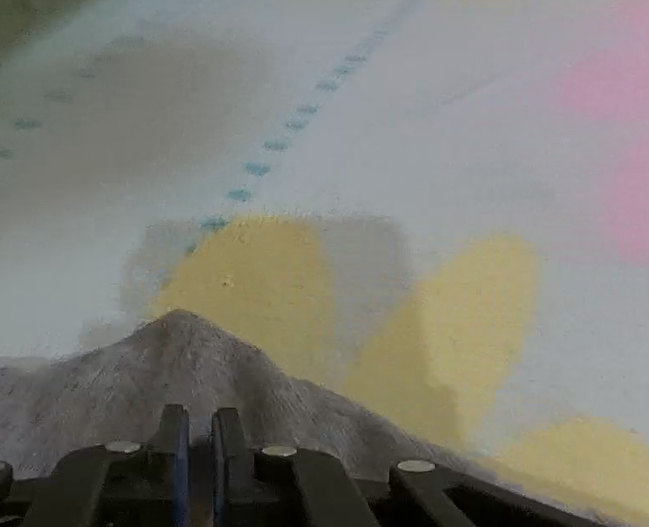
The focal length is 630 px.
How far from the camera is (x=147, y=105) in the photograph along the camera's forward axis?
1.152 ft

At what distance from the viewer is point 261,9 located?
0.422 meters

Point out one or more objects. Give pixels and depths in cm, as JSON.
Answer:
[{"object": "pastel floral bedsheet", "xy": [564, 137], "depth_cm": 29.2}]

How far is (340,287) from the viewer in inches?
9.61

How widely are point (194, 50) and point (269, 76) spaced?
0.233ft

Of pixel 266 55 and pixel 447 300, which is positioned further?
pixel 266 55

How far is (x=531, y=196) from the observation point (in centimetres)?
26.7

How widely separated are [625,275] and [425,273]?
0.083m

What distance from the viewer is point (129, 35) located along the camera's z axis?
424 mm

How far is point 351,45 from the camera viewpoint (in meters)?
0.371

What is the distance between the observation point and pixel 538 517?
7.6 centimetres

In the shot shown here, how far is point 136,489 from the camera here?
3.54 inches

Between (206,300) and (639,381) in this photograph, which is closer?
(639,381)

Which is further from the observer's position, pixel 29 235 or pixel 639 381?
pixel 29 235

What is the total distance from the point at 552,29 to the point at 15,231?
0.342 m

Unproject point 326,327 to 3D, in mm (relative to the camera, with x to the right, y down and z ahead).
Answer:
(1, 23, 232)

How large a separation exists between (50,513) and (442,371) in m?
0.164

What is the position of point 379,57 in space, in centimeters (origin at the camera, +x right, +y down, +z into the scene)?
(3.6, -12.1, 35.7)
